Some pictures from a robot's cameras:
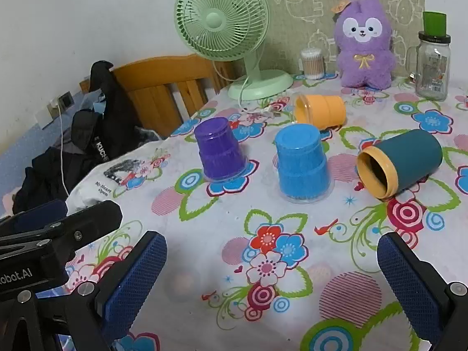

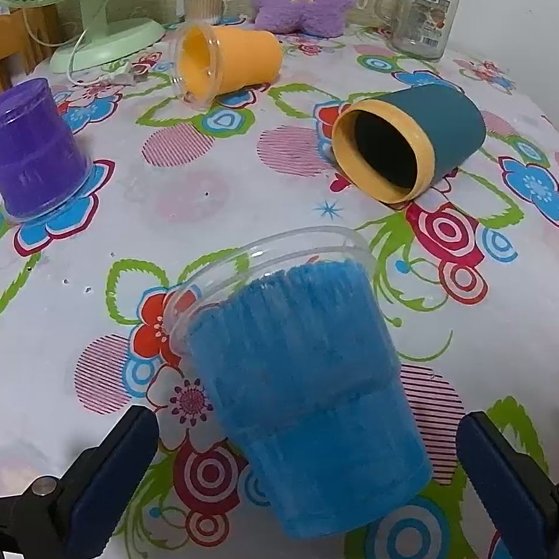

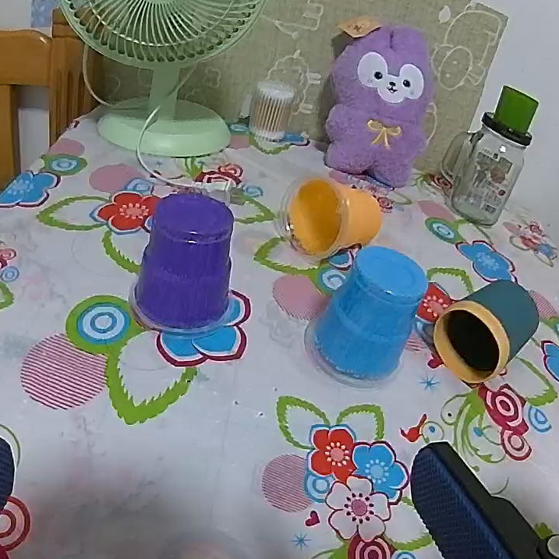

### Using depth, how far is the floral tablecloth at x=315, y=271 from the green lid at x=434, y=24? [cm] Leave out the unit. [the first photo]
49.2

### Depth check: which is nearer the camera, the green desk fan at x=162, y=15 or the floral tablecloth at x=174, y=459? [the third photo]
floral tablecloth

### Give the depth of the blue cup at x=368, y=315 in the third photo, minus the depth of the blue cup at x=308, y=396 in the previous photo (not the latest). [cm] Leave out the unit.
20.5

